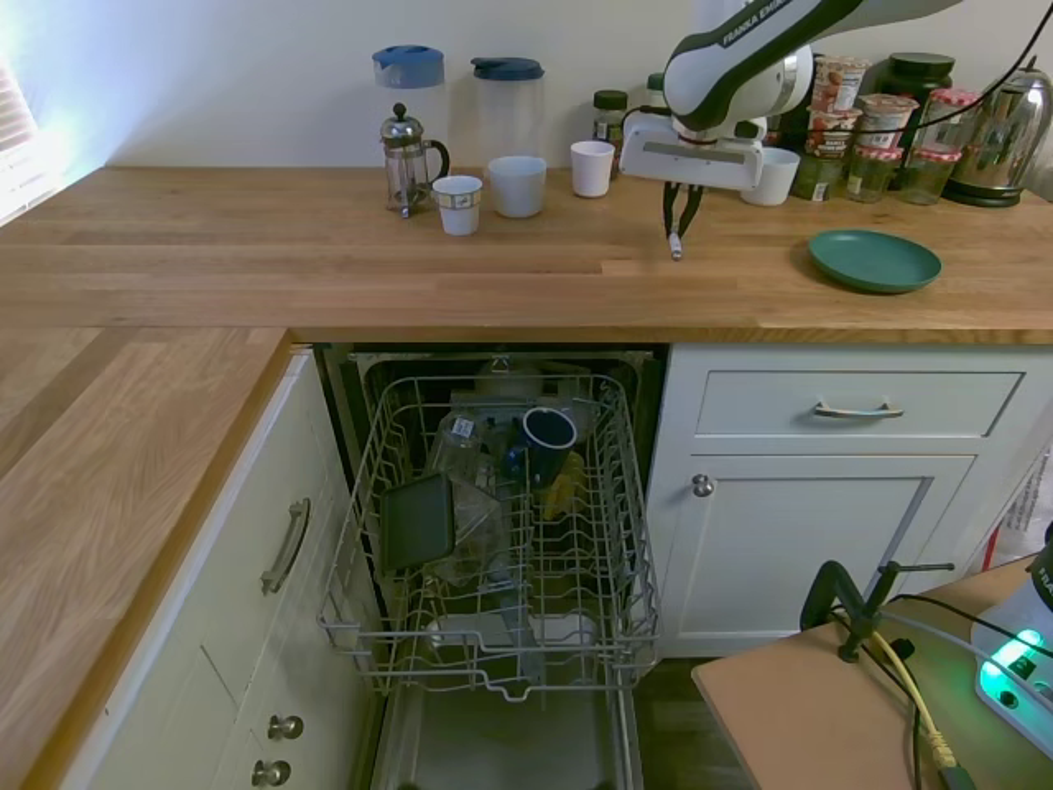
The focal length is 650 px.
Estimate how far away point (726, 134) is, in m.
0.855
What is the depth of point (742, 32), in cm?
64.2
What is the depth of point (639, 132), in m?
0.893
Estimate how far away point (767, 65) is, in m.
0.644
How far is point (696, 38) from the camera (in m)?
0.697
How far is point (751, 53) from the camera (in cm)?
64.4
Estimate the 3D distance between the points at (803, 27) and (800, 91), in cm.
16.4
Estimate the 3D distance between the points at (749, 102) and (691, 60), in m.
0.083
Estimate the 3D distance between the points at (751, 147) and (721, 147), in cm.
3.9
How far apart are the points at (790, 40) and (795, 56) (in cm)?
13.2
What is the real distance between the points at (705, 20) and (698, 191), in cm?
23.2
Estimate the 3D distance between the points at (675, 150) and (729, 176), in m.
0.086
